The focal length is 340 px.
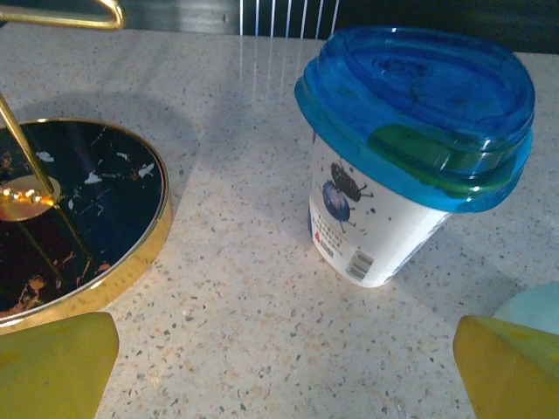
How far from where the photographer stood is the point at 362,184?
5.10 inches

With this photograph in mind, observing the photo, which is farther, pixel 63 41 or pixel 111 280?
pixel 63 41

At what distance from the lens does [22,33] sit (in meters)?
0.368

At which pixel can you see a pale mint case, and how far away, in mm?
(534, 309), 164 mm

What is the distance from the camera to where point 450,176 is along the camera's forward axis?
0.362ft

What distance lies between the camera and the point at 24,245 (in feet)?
0.559

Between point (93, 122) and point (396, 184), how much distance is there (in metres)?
0.217

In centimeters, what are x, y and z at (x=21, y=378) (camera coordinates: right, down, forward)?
(-4.7, 3.1, 6.1)

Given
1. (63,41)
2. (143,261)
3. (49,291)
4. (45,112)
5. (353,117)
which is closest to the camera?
(353,117)

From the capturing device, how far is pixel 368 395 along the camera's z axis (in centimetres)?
15.6

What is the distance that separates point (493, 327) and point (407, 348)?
0.104 meters

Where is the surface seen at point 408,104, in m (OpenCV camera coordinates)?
(0.049, -0.040, 0.129)

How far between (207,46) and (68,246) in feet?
0.964

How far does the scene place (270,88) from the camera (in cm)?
33.1

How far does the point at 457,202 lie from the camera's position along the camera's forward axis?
11.1 centimetres

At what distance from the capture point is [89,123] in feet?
0.776

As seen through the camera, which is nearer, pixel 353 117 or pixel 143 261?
pixel 353 117

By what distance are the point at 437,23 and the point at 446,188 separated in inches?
15.90
